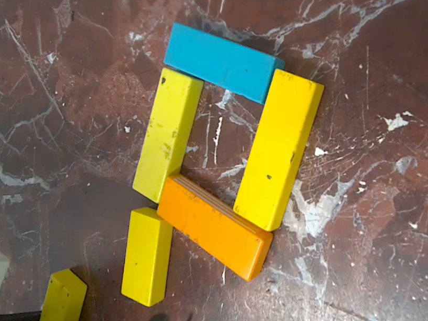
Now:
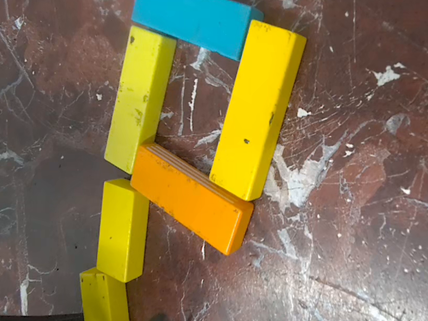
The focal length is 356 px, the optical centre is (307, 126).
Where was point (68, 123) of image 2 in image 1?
[95, 153]
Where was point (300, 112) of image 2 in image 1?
[318, 151]
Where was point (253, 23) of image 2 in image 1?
[277, 72]
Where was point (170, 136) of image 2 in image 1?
[194, 168]
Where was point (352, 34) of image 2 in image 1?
[365, 84]
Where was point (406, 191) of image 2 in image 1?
[414, 225]
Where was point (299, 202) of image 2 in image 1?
[315, 233]
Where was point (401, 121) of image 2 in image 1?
[409, 163]
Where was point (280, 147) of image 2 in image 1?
[298, 182]
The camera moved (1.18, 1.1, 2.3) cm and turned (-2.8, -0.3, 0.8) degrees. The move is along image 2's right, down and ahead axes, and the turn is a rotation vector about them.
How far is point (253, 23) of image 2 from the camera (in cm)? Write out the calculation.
Same point in image 1: (277, 72)
Lens distortion: small, but non-square pixels can throw off triangulation
Depth by eye ≈ 19.6 cm
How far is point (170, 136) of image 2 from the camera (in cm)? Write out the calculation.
Same point in image 1: (194, 168)
Lens distortion: small
Without the rotation = (194, 168) rotated by (2.8, 0.3, -0.8) degrees = (197, 152)
Parallax in x = 197 − 170 = 27 px
Pixels from centre = 197 − 307 = -110 px
Depth = (focal length × move right − pixels from centre × move ahead) ÷ parallax = (356 × 1.18 − (-110) × 2.3) ÷ 27 = (420.08 − (-253)) ÷ 27 = 673.08 ÷ 27 = 24.9 cm
